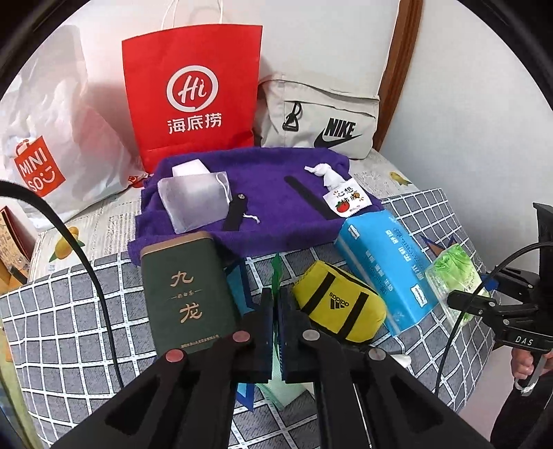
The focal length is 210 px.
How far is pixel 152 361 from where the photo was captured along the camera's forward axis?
0.166m

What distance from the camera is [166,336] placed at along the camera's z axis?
13.9 cm

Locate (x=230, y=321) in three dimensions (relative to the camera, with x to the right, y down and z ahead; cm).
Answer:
(-3.3, 6.4, 15.6)

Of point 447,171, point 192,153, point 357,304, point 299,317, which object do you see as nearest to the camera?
point 299,317

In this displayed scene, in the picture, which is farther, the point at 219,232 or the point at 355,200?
the point at 355,200

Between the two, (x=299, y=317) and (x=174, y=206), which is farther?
(x=174, y=206)

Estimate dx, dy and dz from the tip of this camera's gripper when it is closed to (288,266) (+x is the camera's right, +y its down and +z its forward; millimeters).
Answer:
(20, -2, 135)

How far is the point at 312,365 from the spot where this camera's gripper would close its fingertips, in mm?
70

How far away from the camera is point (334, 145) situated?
426 millimetres

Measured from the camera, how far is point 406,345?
20.7 centimetres

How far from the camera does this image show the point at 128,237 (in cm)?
26.1

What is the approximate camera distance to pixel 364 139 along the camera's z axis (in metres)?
0.452

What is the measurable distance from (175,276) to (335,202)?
0.268 meters

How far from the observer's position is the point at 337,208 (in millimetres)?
331

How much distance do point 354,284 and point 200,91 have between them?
36.8 cm

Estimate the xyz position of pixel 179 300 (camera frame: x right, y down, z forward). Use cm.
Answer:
(-7.7, 5.0, 15.9)

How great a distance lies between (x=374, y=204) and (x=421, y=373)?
0.873 feet

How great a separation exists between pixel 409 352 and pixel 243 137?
17.46 inches

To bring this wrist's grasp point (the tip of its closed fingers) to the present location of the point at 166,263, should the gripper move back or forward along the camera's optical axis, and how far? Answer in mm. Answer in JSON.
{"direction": "forward", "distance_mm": 47}

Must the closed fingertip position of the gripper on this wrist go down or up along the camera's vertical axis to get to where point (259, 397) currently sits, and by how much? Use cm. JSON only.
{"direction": "down", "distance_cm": 11.6}

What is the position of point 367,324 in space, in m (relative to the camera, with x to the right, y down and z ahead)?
(0.103, 0.092, 0.203)

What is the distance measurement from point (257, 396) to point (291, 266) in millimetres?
159

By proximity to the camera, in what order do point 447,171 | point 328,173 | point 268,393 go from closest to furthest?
1. point 268,393
2. point 328,173
3. point 447,171

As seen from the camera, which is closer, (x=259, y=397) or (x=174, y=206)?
(x=259, y=397)

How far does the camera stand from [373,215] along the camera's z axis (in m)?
0.262

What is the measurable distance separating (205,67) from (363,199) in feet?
1.095

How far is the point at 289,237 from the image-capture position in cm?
25.8
